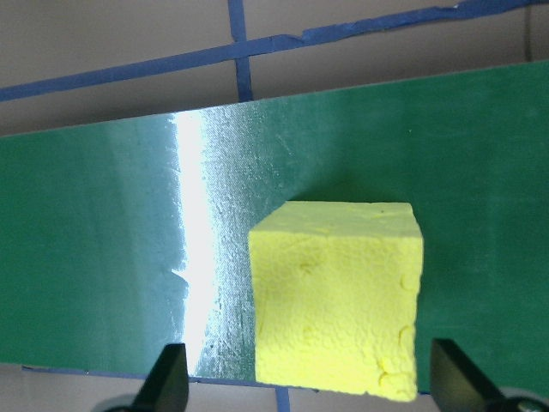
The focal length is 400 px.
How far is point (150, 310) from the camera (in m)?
0.228
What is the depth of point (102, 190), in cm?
22.1
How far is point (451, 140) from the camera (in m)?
0.172
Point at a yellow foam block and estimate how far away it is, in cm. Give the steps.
Location: (336, 265)
Edge pixels: (254, 299), (415, 302)
Size in pixels = √((415 − 254)² + (302 − 299)²) = 161 px
Actual size ≈ 5.7 cm
Depth = focal length × actual size ÷ size in pixels = 400 × 5.7 ÷ 161 = 14.2 cm
